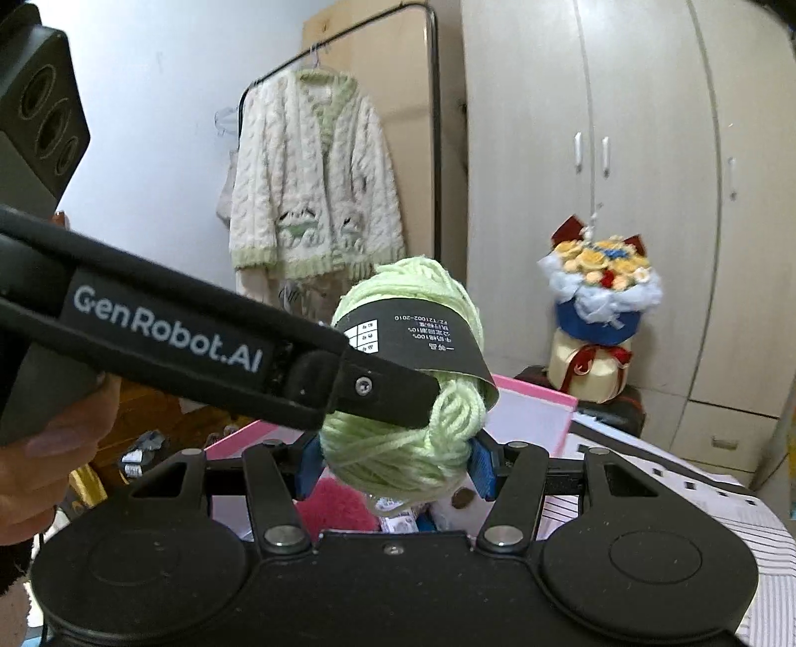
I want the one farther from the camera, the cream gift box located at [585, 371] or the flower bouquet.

That would be the cream gift box.

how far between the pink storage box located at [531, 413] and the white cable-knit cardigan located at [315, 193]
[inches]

It comes to 34.4 inches.

